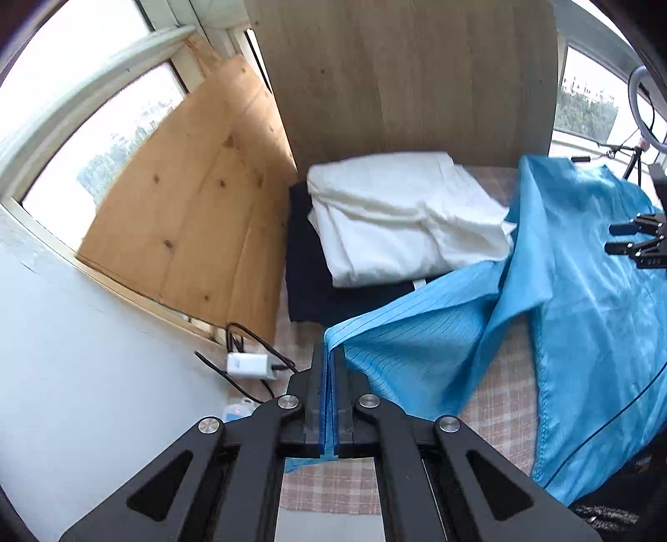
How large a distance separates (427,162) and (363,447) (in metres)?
0.431

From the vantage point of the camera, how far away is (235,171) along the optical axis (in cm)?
33.2

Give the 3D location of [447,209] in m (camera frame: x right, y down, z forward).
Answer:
(0.173, -0.108, 0.338)

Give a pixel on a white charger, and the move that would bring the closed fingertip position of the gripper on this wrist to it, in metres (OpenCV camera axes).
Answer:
(246, 366), offset (-0.110, 0.076, 0.185)

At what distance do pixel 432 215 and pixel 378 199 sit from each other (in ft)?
0.268

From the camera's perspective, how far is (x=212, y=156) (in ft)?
0.942

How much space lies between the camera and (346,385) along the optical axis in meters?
0.084

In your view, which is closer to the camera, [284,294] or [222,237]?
[222,237]

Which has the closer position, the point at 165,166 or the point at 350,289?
the point at 165,166

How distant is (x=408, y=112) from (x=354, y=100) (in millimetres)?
89

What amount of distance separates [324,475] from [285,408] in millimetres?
312

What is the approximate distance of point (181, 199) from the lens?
0.782 ft

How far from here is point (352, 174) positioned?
1.244ft

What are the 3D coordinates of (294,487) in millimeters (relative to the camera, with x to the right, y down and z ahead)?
(-51, 294, 279)

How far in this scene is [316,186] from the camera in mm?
376

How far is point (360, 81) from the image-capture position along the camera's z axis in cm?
29.5

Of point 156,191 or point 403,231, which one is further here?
point 403,231

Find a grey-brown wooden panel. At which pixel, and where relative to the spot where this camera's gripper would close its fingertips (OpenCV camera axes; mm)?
(409, 75), offset (120, -348, 148)

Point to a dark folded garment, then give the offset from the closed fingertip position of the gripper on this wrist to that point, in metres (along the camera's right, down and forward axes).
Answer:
(311, 284), offset (-0.026, -0.033, 0.234)

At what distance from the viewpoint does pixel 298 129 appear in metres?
0.364

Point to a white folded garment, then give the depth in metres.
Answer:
(400, 221), 0.334 metres

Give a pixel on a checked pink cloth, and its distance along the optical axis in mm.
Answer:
[494, 411], 271 mm

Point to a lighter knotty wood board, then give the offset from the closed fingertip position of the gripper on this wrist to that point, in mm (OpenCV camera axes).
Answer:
(192,217), offset (-155, -109, 123)
